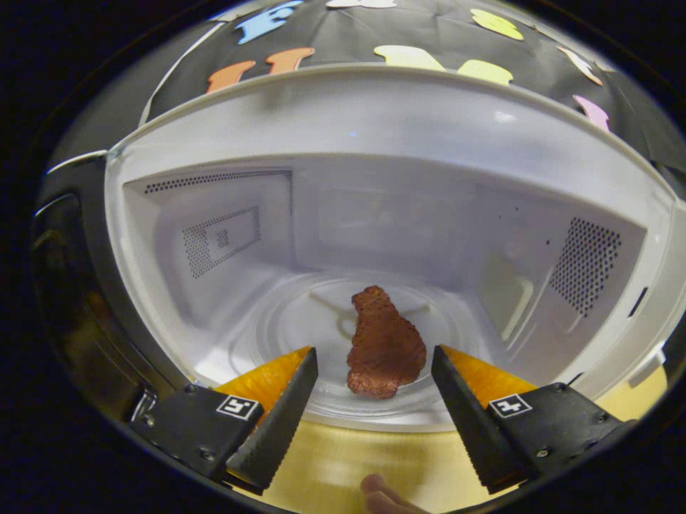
Input: If you measured straight from pixel [557, 275] to pixel [445, 250] with a ruler, what would you get, in cm?
Output: approx 19.9 cm
Input: If you measured straight from pixel [436, 232] to pixel [311, 303] with a ruler, what would you get, in cm?
Output: approx 19.8 cm
Input: If you measured straight from pixel [218, 261] to pixel [556, 235] with a ruler, what would you get, in cm?
Output: approx 30.1 cm
